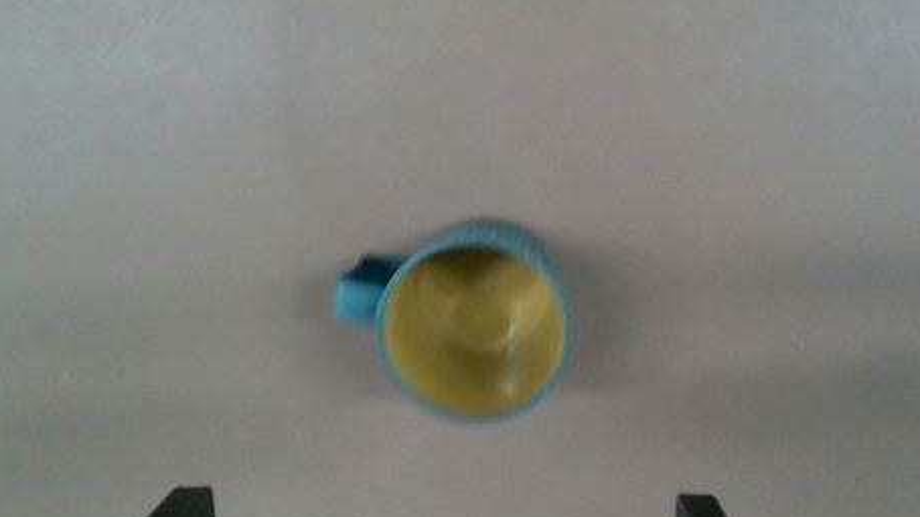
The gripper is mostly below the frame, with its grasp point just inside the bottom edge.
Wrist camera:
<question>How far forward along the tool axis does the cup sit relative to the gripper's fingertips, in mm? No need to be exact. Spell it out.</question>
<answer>two hundred sixty-two millimetres</answer>
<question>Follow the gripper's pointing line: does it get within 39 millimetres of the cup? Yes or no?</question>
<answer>yes</answer>
